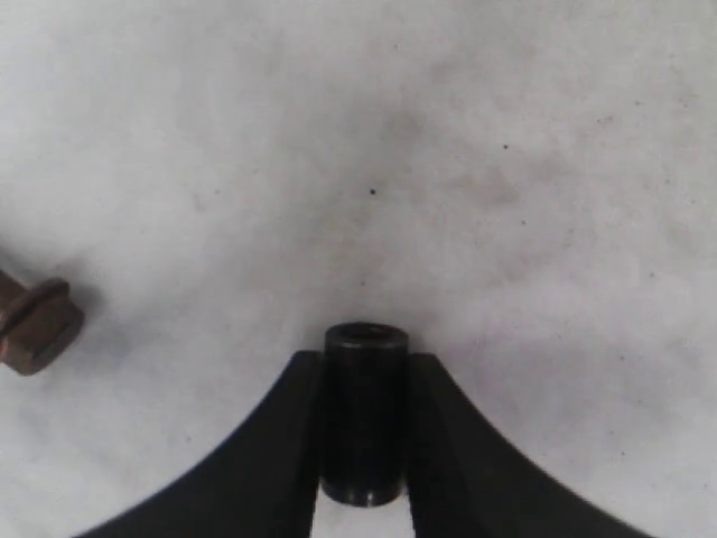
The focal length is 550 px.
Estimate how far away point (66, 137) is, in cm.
11.2
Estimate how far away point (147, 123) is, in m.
0.113
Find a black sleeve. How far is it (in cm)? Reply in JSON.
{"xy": [365, 433], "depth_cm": 10.8}
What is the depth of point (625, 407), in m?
0.131
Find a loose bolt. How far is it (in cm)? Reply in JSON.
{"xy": [35, 326], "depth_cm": 10.4}
